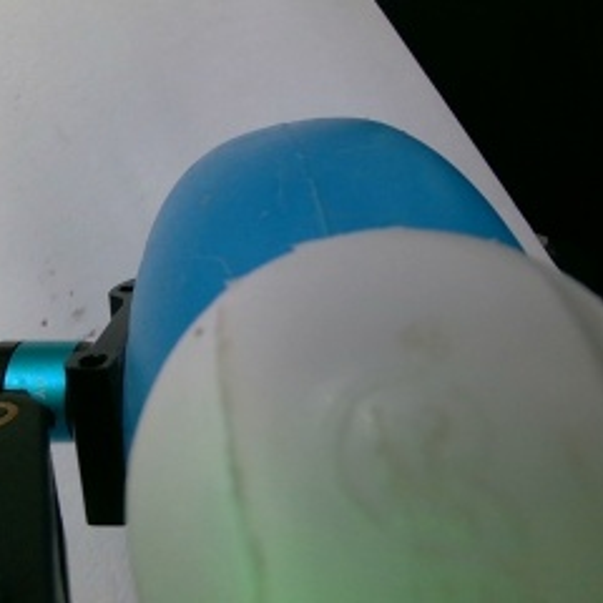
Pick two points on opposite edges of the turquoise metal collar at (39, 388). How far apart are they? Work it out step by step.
True size ≈ 1.2 cm
Opposite edges: (2, 386), (65, 391)
Size in pixels = sqrt((65 - 2)^2 + (391 - 386)^2) = 63 px
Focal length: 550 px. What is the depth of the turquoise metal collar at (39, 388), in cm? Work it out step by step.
Depth = focal length * true size / size in pixels = 550 * 1.2 / 63 = 10.5 cm
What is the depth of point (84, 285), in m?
0.23
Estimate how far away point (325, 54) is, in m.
0.25
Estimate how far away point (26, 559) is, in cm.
6.0
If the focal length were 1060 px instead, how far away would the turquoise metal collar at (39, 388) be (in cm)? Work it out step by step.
Depth = focal length * true size / size in pixels = 1060 * 1.2 / 63 = 20.2 cm
